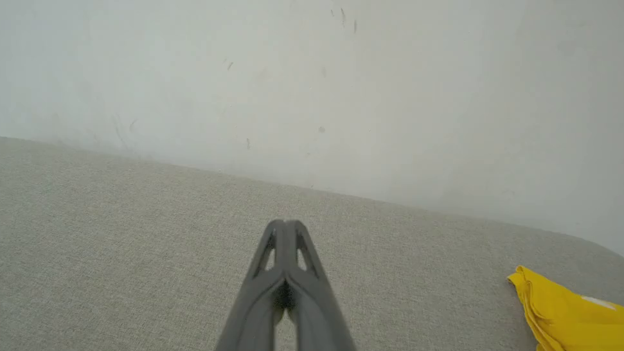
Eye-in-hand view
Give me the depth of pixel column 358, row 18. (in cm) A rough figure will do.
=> 43 cm
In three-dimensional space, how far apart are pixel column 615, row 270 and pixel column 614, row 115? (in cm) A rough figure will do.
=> 21 cm
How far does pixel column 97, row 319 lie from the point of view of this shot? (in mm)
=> 217 mm
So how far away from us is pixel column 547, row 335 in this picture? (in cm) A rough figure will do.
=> 25 cm
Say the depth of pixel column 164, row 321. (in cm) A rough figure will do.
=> 22 cm
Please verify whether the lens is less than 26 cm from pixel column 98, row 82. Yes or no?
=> no
